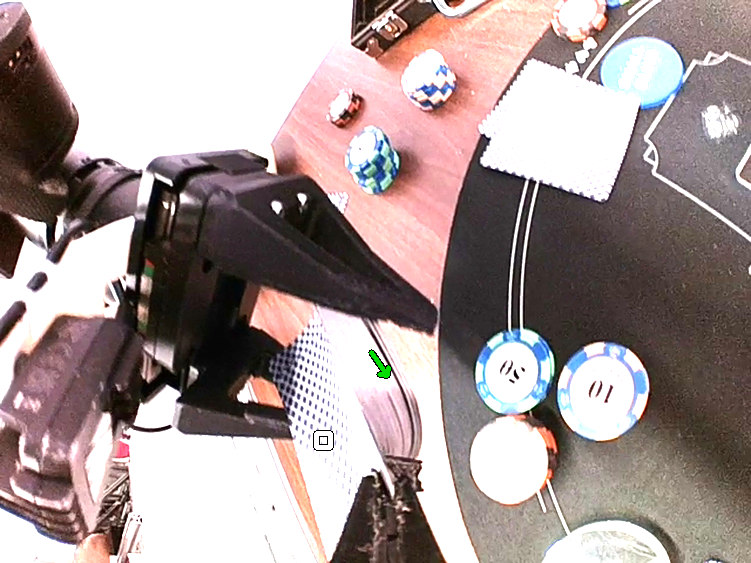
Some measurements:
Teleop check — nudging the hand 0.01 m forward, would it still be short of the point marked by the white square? Yes.
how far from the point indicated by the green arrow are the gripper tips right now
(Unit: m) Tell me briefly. Looks like 0.034 m.
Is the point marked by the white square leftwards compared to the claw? Yes.
